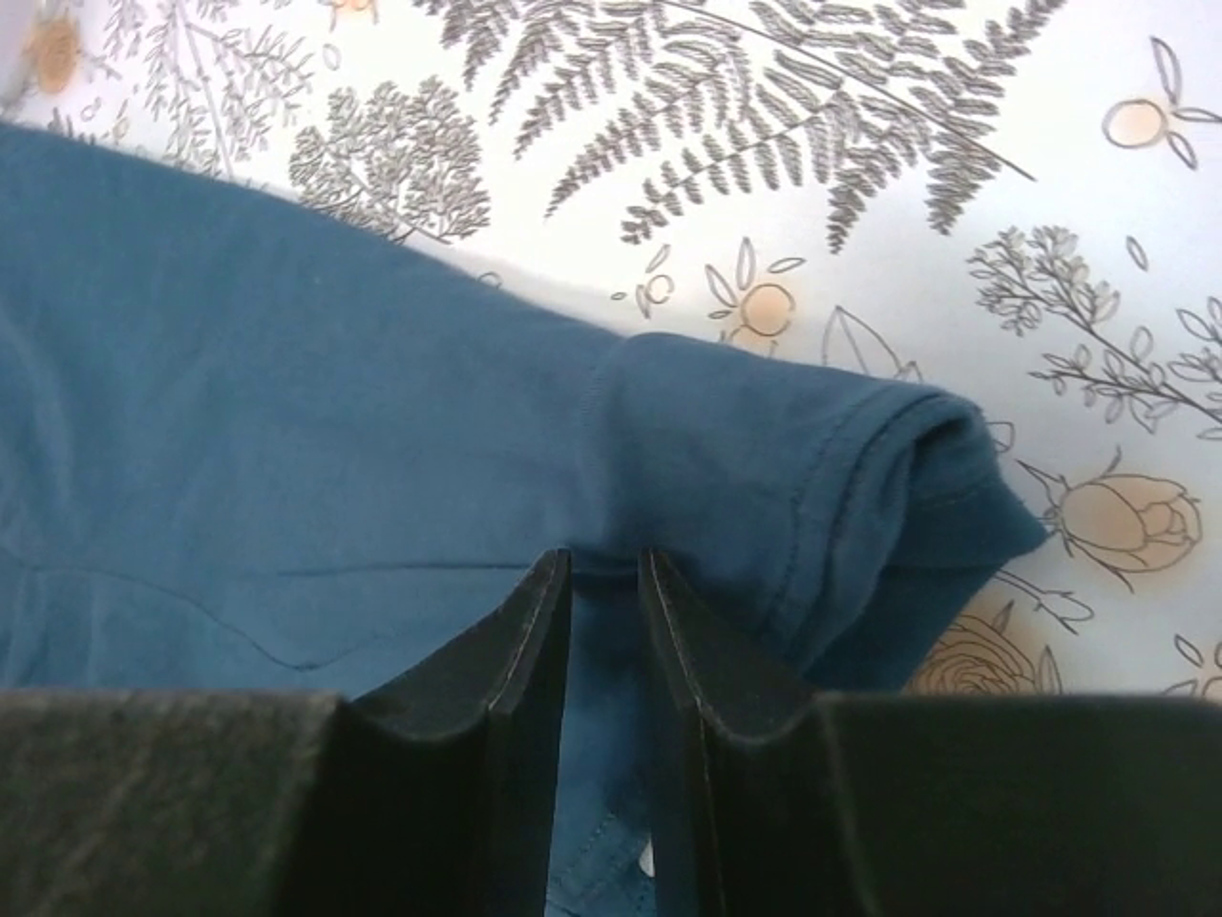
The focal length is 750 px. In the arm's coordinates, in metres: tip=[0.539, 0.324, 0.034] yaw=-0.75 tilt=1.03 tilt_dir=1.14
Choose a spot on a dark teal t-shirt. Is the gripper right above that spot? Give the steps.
Dark teal t-shirt: pixel (294, 447)
Going straight down, the gripper lands at: (604, 563)
Offset right in the picture ≈ -0.094 m
Offset up in the picture ≈ 0.027 m
Picture right, in the arm's axes = (cos(yaw), sin(yaw)) = (cos(-0.75), sin(-0.75)) = (0.732, -0.682)
Picture up, in the arm's axes = (-sin(yaw), cos(yaw)) = (0.682, 0.732)
Move = offset right * picture right + offset up * picture up = -0.094 * (0.732, -0.682) + 0.027 * (0.682, 0.732) = (-0.050, 0.084) m
Goal = tip + move = (0.539, 0.324) + (-0.050, 0.084) = (0.489, 0.408) m
Distance to move = sqrt((-0.050)^2 + 0.084^2) = 0.098 m
Lined up (within 0.02 m)? 0.098 >= 0.02, so no
